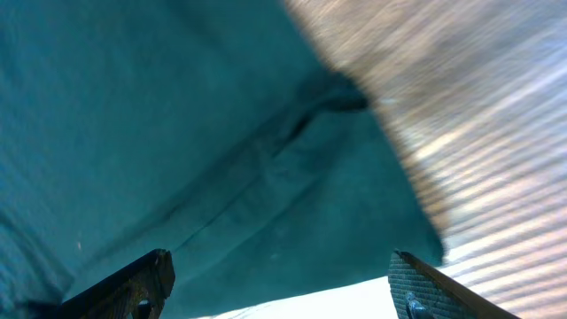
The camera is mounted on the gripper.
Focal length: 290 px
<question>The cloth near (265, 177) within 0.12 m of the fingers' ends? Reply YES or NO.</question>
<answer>YES</answer>
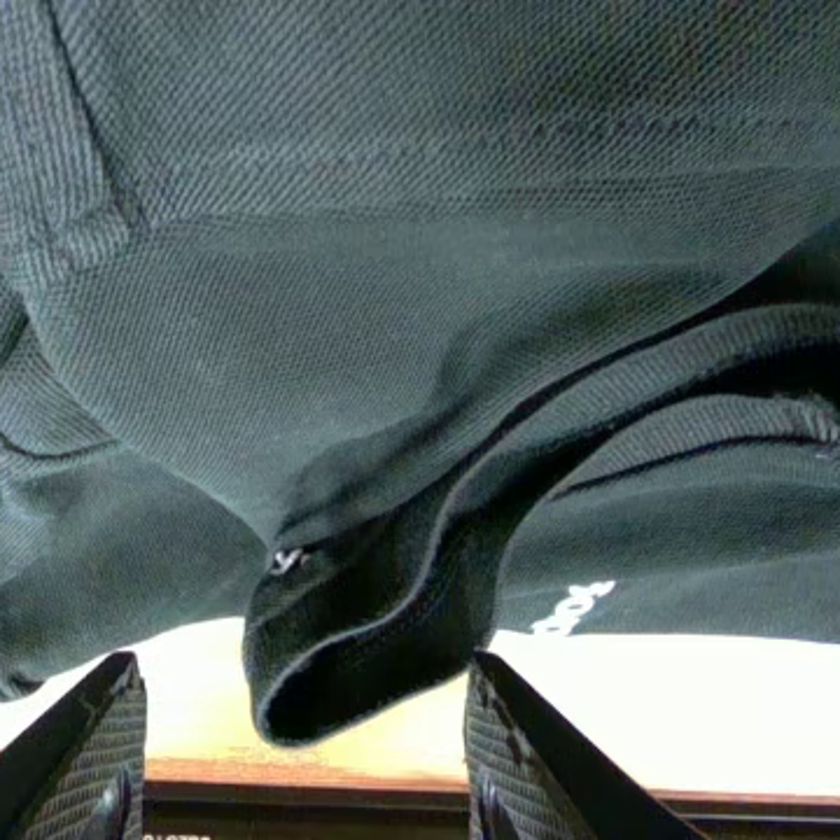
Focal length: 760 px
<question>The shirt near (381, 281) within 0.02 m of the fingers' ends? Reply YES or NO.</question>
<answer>NO</answer>
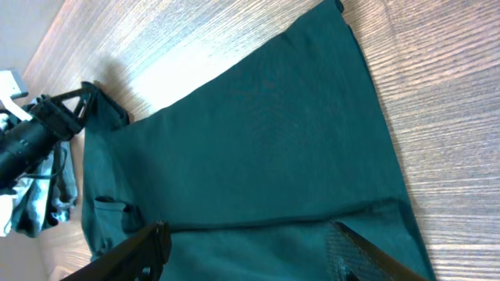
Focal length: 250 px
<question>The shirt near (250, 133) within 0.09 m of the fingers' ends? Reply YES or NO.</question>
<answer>NO</answer>
